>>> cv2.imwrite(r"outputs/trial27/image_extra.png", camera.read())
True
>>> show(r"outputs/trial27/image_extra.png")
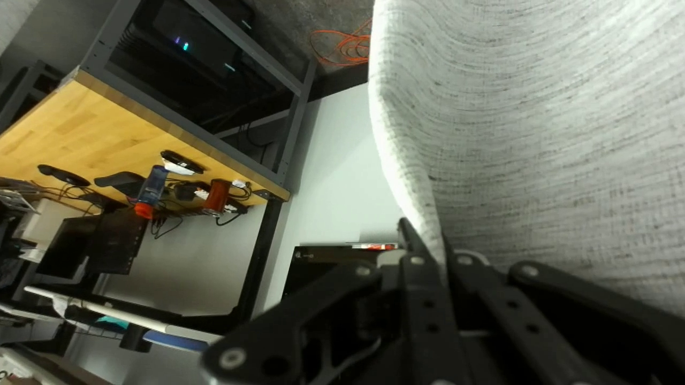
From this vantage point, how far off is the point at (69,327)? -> 10.2 feet
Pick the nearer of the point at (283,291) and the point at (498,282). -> the point at (498,282)
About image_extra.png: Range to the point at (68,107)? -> 4.9 feet
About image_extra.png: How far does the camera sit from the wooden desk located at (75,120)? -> 5.2 feet
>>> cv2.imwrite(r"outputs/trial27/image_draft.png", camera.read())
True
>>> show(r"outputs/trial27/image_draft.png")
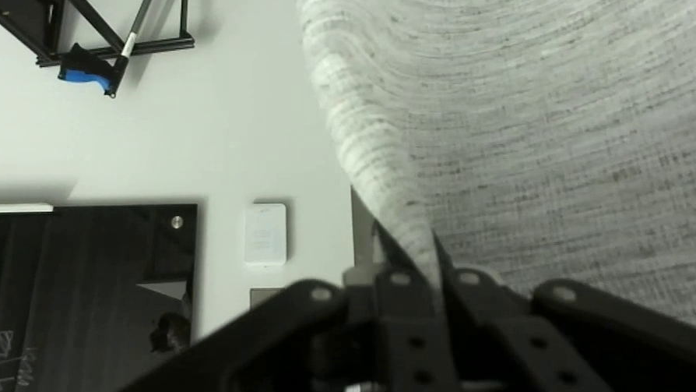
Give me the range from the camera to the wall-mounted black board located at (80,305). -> 3.6 feet
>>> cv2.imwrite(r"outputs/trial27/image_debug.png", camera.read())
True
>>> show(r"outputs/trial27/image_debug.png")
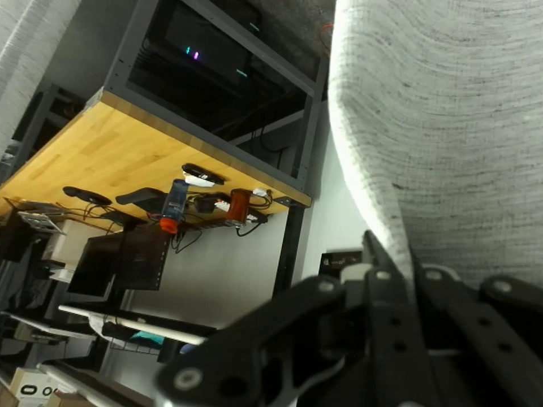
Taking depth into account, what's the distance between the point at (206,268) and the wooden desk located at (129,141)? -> 3.7 feet
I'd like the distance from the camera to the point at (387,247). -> 0.5 feet
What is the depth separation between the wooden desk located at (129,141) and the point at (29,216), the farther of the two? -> 5.5 feet
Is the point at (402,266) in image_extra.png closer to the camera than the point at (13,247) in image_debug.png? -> yes
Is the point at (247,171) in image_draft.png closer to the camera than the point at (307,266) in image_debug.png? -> yes
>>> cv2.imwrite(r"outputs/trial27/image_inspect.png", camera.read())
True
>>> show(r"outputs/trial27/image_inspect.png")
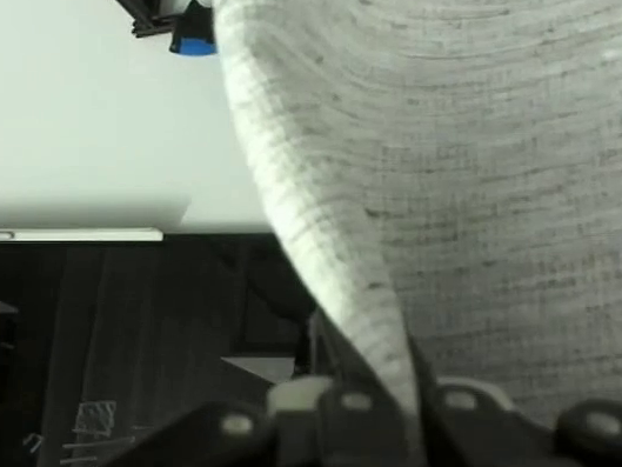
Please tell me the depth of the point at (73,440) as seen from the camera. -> 4.0 feet
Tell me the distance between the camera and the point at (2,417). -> 4.1 feet
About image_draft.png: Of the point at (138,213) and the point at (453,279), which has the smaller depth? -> the point at (453,279)
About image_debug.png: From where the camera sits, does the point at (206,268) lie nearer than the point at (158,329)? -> no
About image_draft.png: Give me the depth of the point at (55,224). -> 3.8 feet
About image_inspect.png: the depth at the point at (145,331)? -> 4.1 feet
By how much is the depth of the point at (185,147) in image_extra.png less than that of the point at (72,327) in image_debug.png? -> 6.7 feet
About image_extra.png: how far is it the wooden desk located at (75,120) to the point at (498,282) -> 6.2 feet
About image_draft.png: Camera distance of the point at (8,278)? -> 3.7 feet
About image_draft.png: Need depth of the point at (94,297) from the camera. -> 3.7 feet
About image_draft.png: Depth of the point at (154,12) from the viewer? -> 4.3 feet
